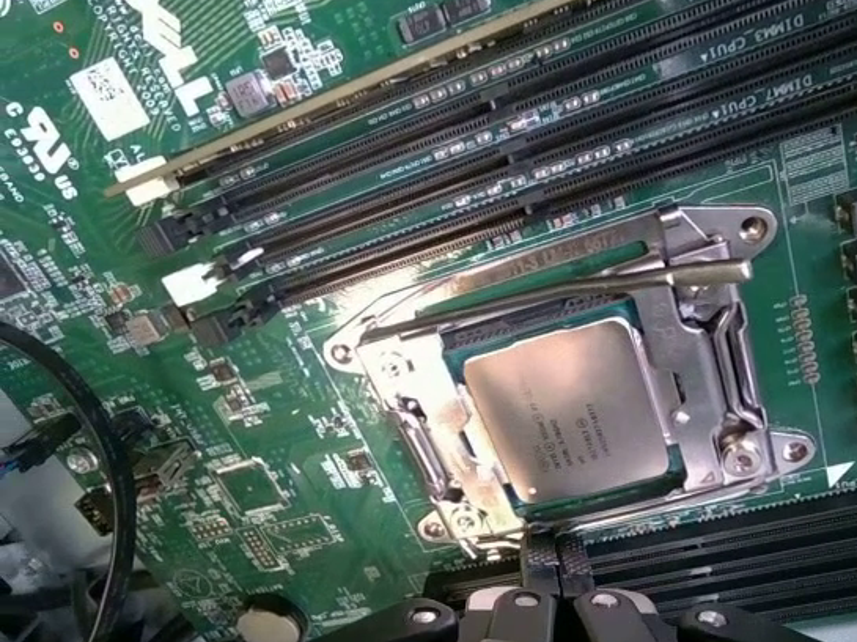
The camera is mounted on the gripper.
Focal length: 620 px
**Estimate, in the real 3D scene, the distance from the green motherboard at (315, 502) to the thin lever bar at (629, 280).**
Roughly 10.6 centimeters in a straight line.

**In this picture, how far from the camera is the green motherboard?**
About 17.2 centimeters.

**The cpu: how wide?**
The cpu: about 3.8 centimeters.

